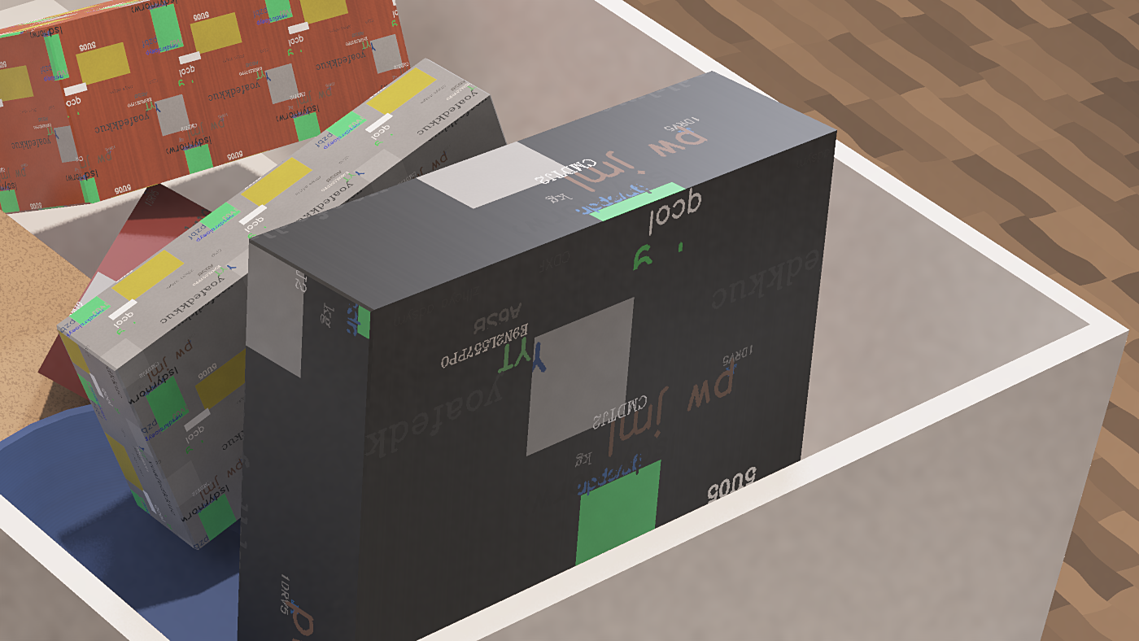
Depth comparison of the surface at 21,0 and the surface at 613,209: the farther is the surface at 21,0.
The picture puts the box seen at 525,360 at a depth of 1.21 m.
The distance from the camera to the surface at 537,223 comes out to 1.21 m.
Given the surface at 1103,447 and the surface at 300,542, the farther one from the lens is the surface at 1103,447.
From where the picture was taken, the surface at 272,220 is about 1.28 m away.
